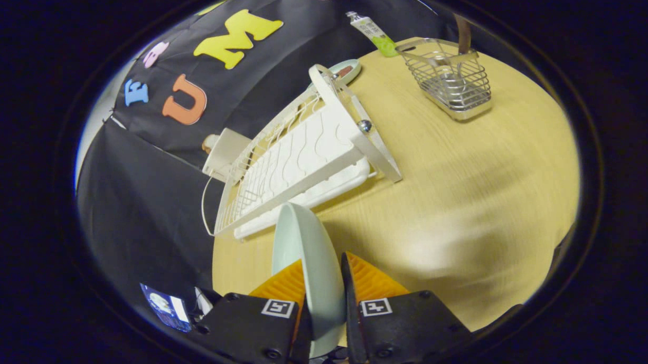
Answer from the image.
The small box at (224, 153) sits 0.526 m from the camera.
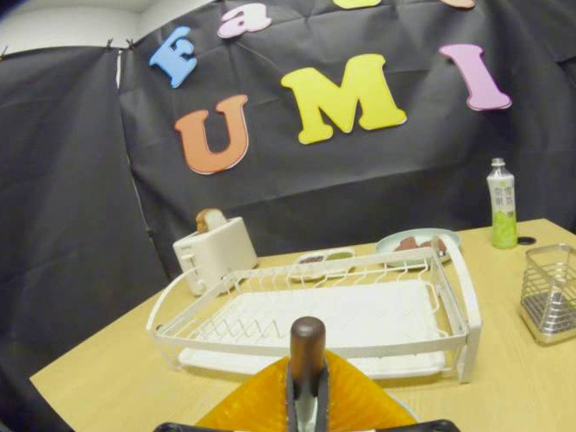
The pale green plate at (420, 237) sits 0.690 m from the camera.
